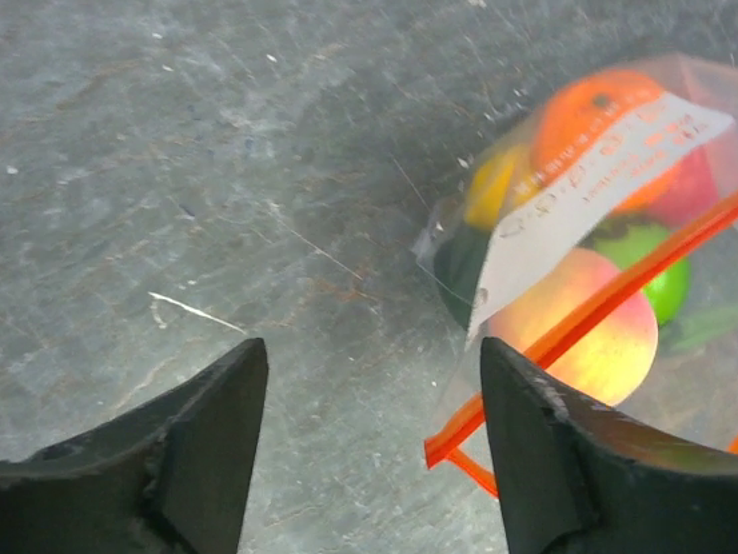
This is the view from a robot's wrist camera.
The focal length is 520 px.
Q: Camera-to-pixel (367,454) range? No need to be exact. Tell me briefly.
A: Its depth is about 0.37m.
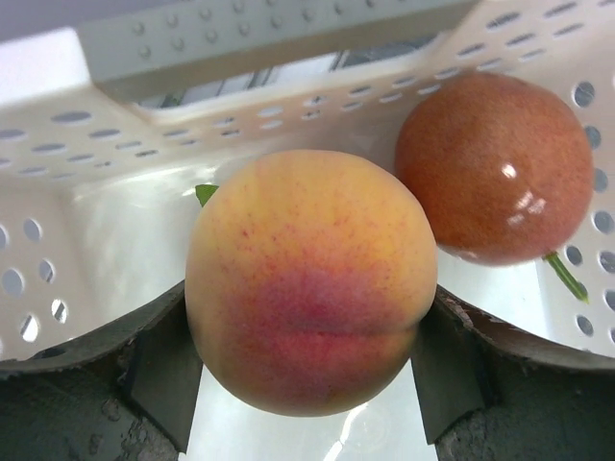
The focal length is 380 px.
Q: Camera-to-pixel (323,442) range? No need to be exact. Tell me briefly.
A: Its depth is about 0.16m.
